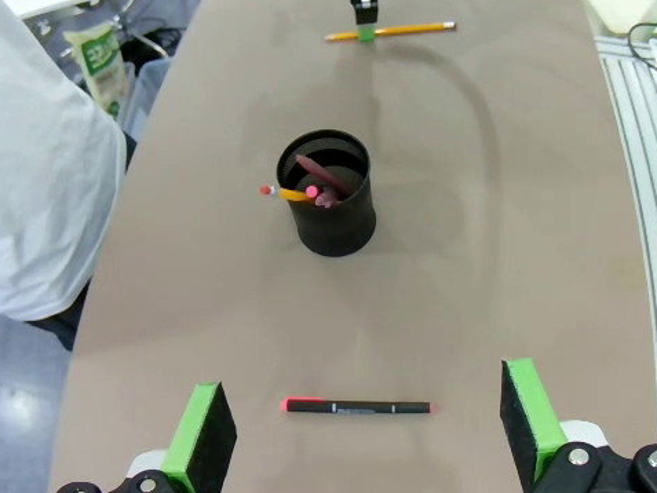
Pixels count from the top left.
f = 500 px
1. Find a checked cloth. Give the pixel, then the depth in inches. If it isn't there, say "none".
none
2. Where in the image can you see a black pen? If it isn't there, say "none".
column 356, row 409
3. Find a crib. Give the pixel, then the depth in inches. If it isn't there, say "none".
none
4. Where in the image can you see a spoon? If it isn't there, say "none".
none
